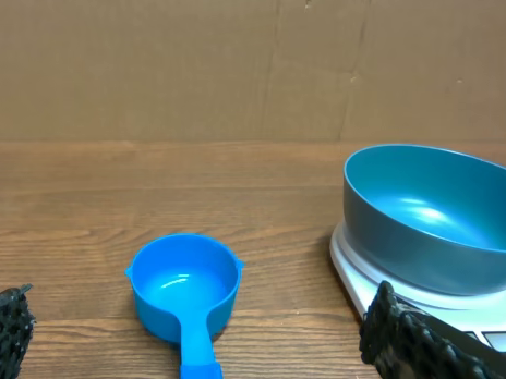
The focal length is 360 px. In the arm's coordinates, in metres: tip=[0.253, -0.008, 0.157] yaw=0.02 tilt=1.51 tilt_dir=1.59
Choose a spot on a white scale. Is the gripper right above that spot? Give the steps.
White scale: pixel (504, 318)
Spot straight below the gripper: below the picture
Gap right in the picture ≈ 0.246 m
Gap up in the picture ≈ 0.123 m
Picture right, in the arm's axes = (cos(yaw), sin(yaw)) = (cos(0.02), sin(0.02)) = (1.000, 0.020)
Picture up, in the arm's axes = (-sin(yaw), cos(yaw)) = (-0.020, 1.000)
Move = gap right × picture right + gap up × picture up = 0.246 × (1.000, 0.020) + 0.123 × (-0.020, 1.000) = (0.244, 0.128) m
Target = tip + move = (0.253, -0.008) + (0.244, 0.128) = (0.497, 0.120) m
Distance to move = √(0.244² + 0.128²) = 0.276 m
Lined up (within 0.02 m)? 0.276 ≥ 0.02, so no
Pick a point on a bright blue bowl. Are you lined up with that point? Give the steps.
Bright blue bowl: pixel (184, 270)
Spot straight below the gripper: below the picture
Gap right in the picture ≈ -0.009 m
Gap up in the picture ≈ 0.174 m
Picture right, in the arm's axes = (cos(yaw), sin(yaw)) = (cos(0.02), sin(0.02)) = (1.000, 0.020)
Picture up, in the arm's axes = (-sin(yaw), cos(yaw)) = (-0.020, 1.000)
Move = gap right × picture right + gap up × picture up = -0.009 × (1.000, 0.020) + 0.174 × (-0.020, 1.000) = (-0.012, 0.174) m
Target = tip + move = (0.253, -0.008) + (-0.012, 0.174) = (0.241, 0.166) m
Distance to move = √((-0.012)² + 0.174²) = 0.174 m
Lined up (within 0.02 m)? 0.174 ≥ 0.02, so no
